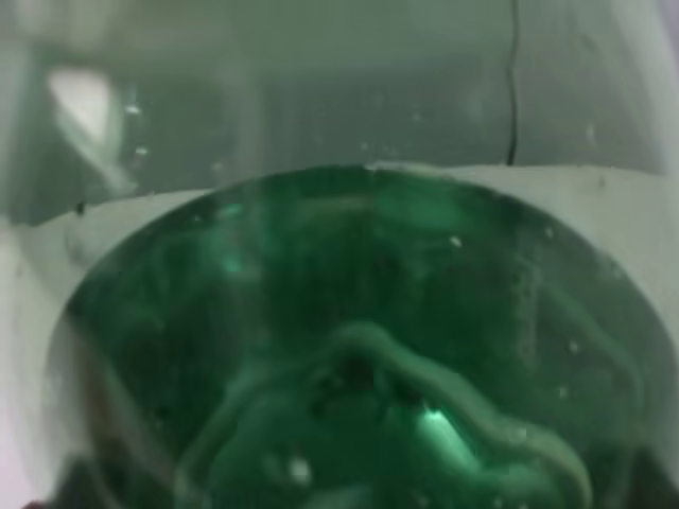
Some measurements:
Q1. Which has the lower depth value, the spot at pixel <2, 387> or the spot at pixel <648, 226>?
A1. spot at pixel <2, 387>

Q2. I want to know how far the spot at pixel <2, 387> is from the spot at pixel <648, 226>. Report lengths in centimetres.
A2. 32.8

